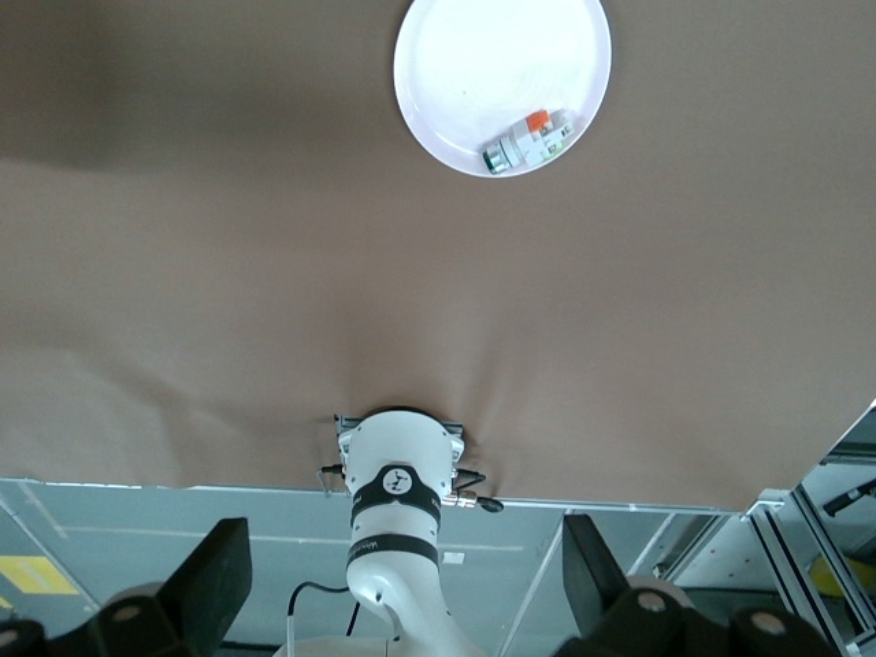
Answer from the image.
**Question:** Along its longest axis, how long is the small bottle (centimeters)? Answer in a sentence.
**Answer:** It's about 8.4 cm long.

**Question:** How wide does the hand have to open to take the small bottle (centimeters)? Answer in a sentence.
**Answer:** It measures about 4.3 cm.

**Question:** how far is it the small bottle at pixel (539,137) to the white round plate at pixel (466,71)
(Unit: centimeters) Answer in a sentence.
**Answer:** It comes to 8.7 cm.

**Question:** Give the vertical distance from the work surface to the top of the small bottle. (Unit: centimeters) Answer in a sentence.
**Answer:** Its top is 3.6 cm up.

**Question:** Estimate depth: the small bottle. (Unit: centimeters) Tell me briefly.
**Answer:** 46.7 cm from the camera.

